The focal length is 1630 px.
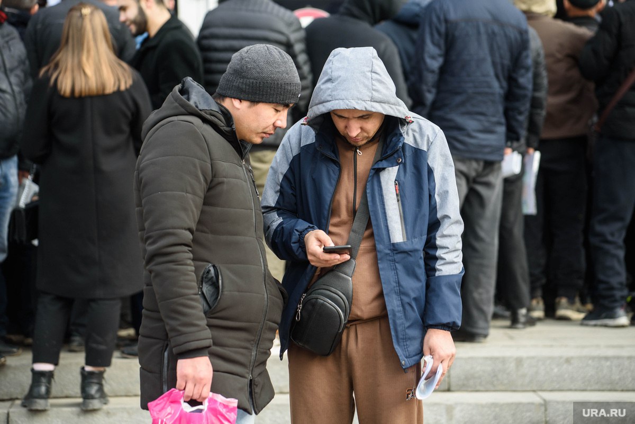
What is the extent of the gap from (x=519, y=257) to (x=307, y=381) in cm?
511

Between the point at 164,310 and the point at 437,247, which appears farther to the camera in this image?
the point at 437,247

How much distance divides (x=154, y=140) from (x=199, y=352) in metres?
0.65

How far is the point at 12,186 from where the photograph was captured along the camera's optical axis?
9.34 metres

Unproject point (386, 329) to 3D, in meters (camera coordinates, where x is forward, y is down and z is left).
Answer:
(5.59, 0.40, -0.24)

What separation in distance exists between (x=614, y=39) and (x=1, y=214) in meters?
4.16

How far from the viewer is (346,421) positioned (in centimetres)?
585

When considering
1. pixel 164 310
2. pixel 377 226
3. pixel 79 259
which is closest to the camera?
pixel 164 310

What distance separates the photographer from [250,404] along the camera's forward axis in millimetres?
5113

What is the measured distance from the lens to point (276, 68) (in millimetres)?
5090

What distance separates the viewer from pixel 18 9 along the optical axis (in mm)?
10852

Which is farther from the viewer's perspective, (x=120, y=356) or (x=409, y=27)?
(x=409, y=27)

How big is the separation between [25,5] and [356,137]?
586cm

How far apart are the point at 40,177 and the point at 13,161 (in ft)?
2.48

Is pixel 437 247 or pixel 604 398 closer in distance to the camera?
pixel 437 247

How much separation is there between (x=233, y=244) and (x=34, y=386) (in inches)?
147

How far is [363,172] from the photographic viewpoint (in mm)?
5668

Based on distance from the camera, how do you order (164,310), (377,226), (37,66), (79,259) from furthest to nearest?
(37,66)
(79,259)
(377,226)
(164,310)

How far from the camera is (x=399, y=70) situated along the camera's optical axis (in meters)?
10.1

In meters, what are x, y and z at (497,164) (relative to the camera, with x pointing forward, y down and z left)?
(10.05, -0.29, -1.11)

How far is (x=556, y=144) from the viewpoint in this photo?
11492 millimetres

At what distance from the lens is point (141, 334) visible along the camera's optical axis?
5004mm

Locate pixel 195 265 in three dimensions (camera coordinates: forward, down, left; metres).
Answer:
(4.80, 0.16, 0.36)
